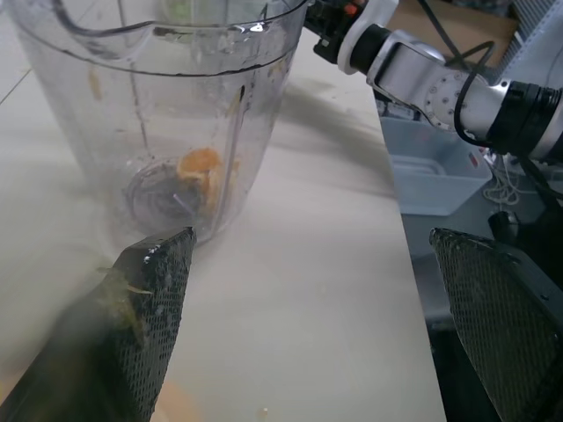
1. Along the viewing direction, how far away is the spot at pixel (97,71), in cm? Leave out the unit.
11.3
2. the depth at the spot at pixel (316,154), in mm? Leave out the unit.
348
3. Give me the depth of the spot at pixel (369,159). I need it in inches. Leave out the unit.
14.3
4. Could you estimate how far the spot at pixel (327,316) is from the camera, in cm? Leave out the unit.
24.0
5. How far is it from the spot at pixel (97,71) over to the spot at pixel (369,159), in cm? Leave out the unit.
29.4
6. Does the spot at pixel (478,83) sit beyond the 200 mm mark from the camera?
yep
